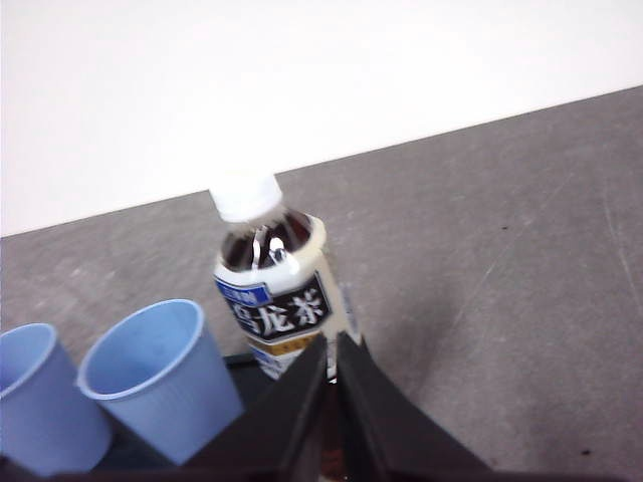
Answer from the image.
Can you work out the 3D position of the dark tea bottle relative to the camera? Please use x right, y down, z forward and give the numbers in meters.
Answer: (-0.024, 0.024, 0.209)
